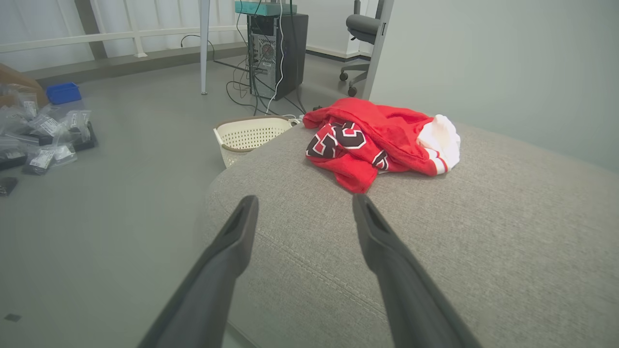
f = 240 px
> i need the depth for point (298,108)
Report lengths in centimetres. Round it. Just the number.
147
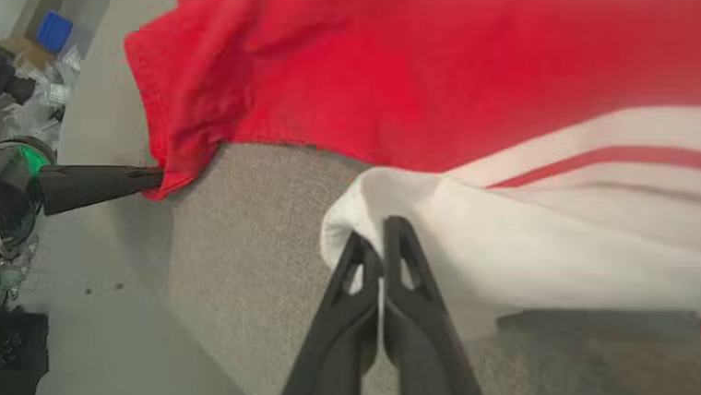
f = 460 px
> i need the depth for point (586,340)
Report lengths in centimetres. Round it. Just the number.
14
